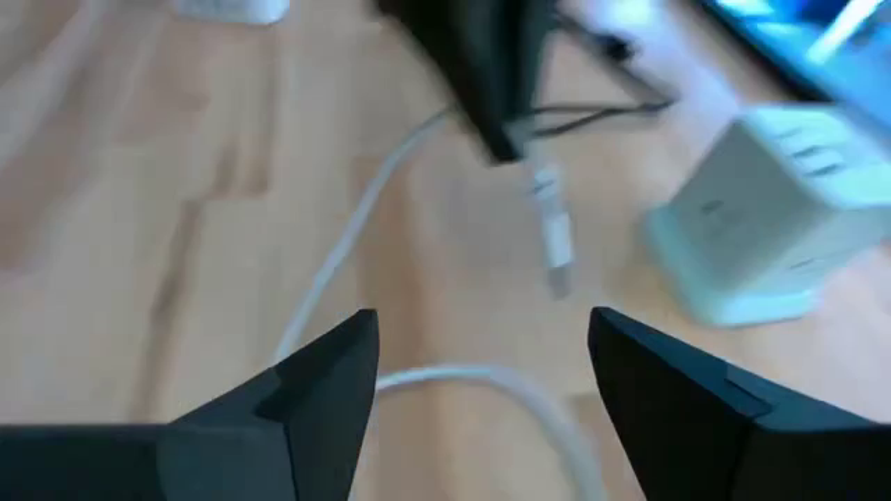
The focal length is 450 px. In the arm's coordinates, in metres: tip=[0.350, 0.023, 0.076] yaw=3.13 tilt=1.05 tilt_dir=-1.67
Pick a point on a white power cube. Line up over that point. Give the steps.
White power cube: pixel (777, 209)
Going straight down, the gripper lands at: (437, 443)
Offset right in the image ≈ 0.141 m
Offset up in the image ≈ 0.086 m
Image right, in the arm's axes = (cos(yaw), sin(yaw)) = (cos(3.13), sin(3.13)) = (-1.000, 0.012)
Image up, in the arm's axes = (-sin(yaw), cos(yaw)) = (-0.012, -1.000)
Move = offset right · image right + offset up · image up = 0.141 · (-1.000, 0.012) + 0.086 · (-0.012, -1.000) = (-0.142, -0.084) m
New position = tip + move = (0.350, 0.023) + (-0.142, -0.084) = (0.208, -0.061) m
Distance to move = √((-0.142)² + (-0.084)²) = 0.165 m
Lined up before the move (within 0.02 m)? 0.165 ≥ 0.02, so no
